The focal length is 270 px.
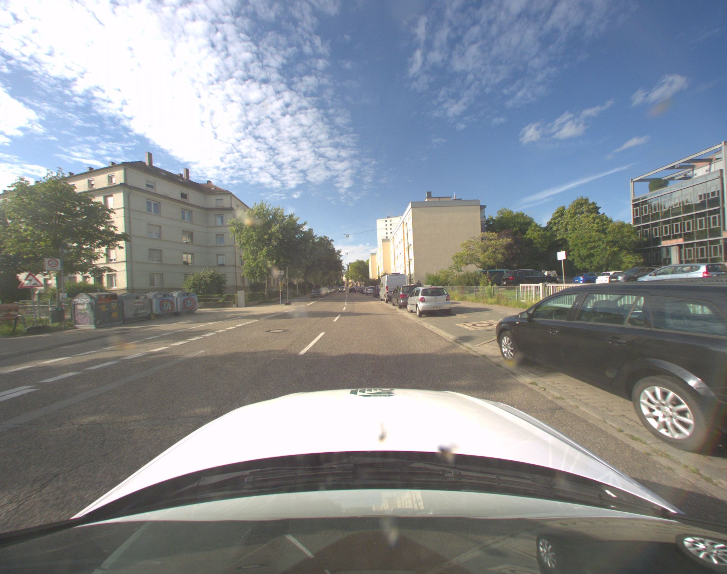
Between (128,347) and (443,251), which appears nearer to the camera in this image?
(128,347)

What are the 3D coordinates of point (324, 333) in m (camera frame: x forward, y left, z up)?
(9.03, 1.48, -1.57)

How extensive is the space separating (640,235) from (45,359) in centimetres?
6302

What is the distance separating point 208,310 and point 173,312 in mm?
3763

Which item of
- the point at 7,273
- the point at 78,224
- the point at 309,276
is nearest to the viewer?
the point at 78,224

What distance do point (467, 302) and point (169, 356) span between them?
17174 mm

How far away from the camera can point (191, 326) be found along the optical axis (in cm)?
1184

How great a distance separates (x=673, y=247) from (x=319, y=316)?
178 ft

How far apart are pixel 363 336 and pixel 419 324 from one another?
3.33 m

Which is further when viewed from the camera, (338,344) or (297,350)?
(338,344)

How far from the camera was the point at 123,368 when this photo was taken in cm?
546

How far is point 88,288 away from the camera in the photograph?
2696 centimetres

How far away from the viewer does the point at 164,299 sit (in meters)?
17.1

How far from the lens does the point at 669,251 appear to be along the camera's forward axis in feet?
135

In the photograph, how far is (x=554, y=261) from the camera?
52460mm

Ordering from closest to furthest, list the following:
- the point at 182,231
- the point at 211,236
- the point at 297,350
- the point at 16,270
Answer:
1. the point at 297,350
2. the point at 16,270
3. the point at 182,231
4. the point at 211,236

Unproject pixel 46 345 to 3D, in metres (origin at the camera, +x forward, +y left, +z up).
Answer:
(9.07, 10.73, -1.99)

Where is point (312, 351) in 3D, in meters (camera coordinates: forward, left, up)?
(6.55, 1.37, -1.57)

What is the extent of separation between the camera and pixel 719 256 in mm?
34597

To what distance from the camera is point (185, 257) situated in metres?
41.2

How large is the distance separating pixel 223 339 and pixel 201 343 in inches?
22.9

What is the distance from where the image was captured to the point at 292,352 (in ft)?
21.1

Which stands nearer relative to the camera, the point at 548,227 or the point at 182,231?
the point at 182,231
